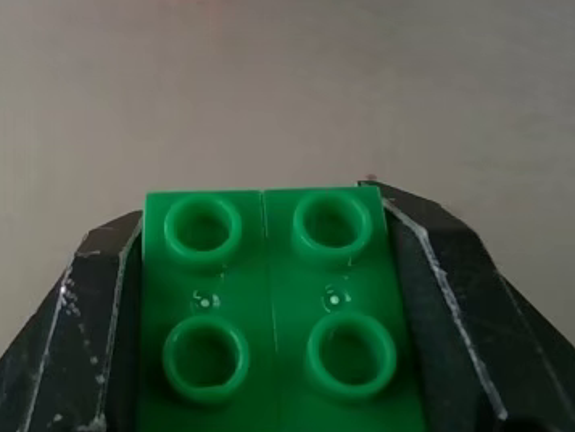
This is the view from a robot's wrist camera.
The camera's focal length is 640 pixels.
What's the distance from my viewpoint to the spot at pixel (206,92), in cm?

14.8 centimeters

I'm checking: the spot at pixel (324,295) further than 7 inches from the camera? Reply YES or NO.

NO

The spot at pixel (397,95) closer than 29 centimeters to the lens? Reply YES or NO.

YES

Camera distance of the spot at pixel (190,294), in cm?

7.9 centimeters

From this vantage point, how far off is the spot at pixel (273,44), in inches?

6.3 inches

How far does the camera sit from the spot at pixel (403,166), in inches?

5.6 inches

